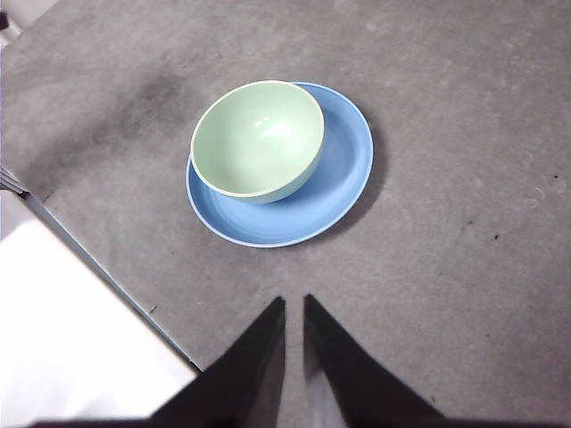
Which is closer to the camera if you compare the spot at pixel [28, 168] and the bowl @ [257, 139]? The bowl @ [257, 139], it seems.
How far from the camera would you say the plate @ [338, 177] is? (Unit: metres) 0.411 m, roughly.
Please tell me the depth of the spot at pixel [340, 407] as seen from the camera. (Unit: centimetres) That's 7.0 cm.
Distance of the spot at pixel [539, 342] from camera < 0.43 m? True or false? True.
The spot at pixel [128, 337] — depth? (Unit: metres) It's 0.395 m away.
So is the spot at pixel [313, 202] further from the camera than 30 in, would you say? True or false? False.
